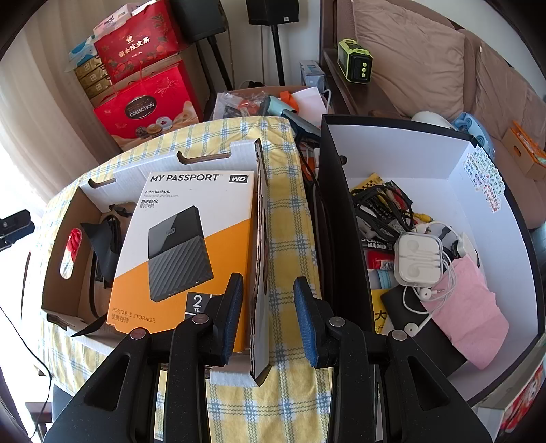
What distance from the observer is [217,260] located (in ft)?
0.44

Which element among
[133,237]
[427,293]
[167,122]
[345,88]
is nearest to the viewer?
[133,237]

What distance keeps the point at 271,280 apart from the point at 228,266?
5.2 centimetres

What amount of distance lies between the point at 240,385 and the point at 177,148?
0.31 m

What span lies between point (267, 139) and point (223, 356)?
0.838 feet

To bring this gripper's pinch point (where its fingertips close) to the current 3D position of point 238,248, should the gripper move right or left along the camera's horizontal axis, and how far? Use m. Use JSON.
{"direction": "left", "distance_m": 0.021}

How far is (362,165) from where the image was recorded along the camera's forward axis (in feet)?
0.94

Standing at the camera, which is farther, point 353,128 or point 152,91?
point 152,91

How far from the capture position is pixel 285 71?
80.1 centimetres

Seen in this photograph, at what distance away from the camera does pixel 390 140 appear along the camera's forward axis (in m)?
0.24

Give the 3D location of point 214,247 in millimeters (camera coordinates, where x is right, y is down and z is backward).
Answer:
(-36, 14, -139)

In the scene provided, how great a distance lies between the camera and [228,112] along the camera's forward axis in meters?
0.56

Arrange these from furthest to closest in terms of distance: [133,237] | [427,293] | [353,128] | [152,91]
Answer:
[152,91]
[353,128]
[427,293]
[133,237]

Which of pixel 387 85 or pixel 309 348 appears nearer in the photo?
pixel 309 348

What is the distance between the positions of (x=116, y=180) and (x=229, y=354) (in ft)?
0.74

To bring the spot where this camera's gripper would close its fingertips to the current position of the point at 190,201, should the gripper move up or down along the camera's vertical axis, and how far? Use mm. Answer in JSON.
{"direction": "up", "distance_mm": 57}

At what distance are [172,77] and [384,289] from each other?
67.3 cm

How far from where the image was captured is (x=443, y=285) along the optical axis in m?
0.18

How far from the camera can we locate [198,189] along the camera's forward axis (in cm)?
16.4

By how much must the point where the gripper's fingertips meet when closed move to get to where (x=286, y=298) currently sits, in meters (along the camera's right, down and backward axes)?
(0.014, 0.022, -0.033)

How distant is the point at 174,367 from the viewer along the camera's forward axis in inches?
2.00

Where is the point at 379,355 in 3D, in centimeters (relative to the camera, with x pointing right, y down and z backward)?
(4.3, 4.9, -6.1)

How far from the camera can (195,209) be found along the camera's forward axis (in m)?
0.15

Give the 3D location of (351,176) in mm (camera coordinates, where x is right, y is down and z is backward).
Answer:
(133, -80, -307)

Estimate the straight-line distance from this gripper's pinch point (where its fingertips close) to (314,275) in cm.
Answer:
5.7

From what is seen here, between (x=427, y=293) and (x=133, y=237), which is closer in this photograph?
(x=133, y=237)

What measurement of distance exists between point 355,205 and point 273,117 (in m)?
0.18
